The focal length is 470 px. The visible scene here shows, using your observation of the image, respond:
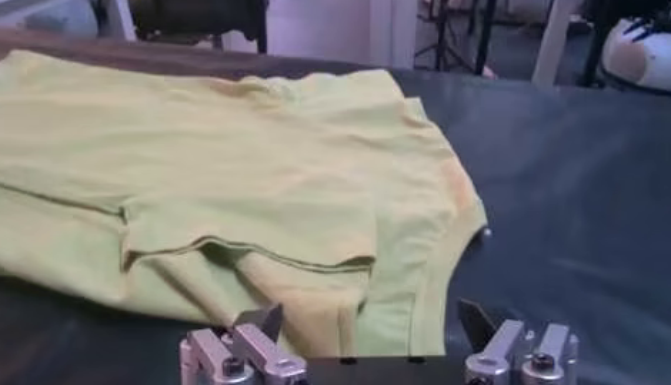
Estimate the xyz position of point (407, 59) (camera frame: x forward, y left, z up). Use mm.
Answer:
(1215, -187, 344)

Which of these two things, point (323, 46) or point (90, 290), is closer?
point (90, 290)

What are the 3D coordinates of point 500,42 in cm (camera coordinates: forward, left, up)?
(290.6, -102.7, 93.7)

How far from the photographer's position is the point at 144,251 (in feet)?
0.967

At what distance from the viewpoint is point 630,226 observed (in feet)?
1.137

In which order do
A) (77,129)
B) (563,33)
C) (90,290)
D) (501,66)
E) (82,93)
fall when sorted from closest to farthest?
(90,290) → (77,129) → (82,93) → (563,33) → (501,66)

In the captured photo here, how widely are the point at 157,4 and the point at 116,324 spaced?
1.849 metres

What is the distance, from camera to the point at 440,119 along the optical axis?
480mm

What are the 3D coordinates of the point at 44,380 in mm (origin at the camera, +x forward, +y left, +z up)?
(252, 156, -100)

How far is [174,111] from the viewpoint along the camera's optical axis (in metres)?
0.492

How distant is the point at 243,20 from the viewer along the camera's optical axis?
78.19 inches

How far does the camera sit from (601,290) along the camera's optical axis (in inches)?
11.69

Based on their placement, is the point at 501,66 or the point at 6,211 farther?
the point at 501,66

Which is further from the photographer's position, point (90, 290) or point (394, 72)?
point (394, 72)

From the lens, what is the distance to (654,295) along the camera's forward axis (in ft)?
0.958

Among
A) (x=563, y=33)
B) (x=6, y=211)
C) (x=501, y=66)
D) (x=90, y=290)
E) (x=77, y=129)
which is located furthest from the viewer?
(x=501, y=66)

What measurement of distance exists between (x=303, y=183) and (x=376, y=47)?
2.974ft

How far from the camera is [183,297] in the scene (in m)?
0.283

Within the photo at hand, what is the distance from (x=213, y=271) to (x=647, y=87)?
2.726 metres

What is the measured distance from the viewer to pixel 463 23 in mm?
3293

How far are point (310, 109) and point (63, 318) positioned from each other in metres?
0.300

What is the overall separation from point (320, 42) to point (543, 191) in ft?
9.312

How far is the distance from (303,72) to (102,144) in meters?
0.245
